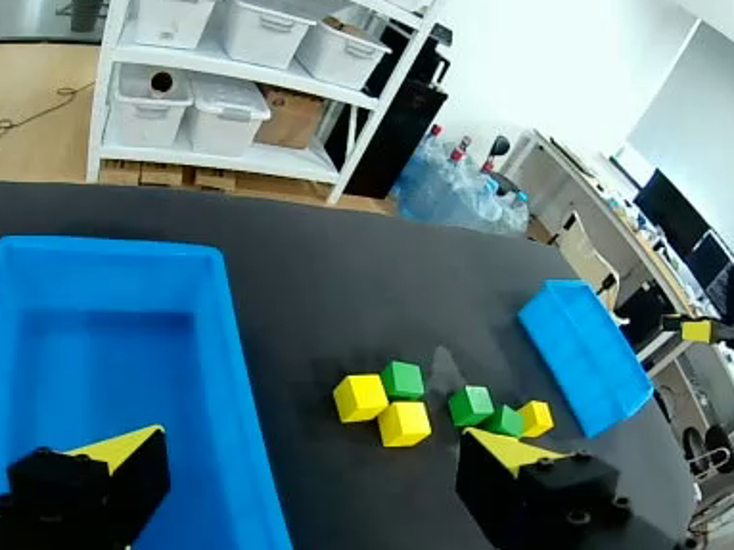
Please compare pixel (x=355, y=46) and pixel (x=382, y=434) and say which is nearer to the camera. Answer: pixel (x=382, y=434)
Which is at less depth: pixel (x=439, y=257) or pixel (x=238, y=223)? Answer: pixel (x=238, y=223)
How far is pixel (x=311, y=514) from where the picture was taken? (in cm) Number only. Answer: 25.2
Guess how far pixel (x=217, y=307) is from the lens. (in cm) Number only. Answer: 25.8
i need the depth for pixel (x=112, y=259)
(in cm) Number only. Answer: 23.8
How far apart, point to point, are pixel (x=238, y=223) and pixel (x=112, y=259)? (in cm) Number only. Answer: 19.1
